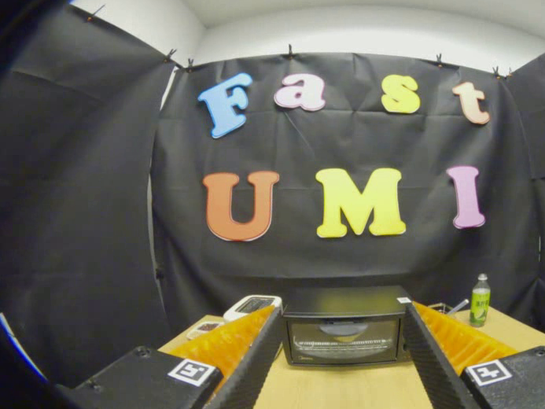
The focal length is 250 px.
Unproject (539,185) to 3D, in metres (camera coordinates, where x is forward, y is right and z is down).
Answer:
(0.661, 1.190, -0.118)

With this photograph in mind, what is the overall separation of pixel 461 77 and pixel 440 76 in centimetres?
13.3

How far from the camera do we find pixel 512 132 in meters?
0.76

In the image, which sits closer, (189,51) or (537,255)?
(537,255)

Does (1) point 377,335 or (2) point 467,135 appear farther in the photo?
(2) point 467,135

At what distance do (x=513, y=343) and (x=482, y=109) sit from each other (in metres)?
1.21

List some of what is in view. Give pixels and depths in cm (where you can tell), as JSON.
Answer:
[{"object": "green bottle", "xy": [480, 299], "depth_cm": 50.4}, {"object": "wooden table", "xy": [340, 403]}, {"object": "black toaster oven", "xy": [345, 330], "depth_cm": 46.6}]

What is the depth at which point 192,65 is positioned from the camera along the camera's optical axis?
1140mm

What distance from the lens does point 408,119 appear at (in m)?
0.93

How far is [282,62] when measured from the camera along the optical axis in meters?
1.06

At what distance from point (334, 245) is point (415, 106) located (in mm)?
805

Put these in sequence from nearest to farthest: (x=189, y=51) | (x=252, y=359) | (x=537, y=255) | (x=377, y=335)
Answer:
(x=252, y=359) < (x=377, y=335) < (x=537, y=255) < (x=189, y=51)

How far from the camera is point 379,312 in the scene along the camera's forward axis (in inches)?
18.40

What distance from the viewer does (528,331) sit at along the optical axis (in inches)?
13.21

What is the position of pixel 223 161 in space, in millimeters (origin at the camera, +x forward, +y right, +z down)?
(1018, -208, -197)

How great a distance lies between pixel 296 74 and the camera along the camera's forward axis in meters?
1.04

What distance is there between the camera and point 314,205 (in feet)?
3.06

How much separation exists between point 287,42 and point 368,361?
1.64 m
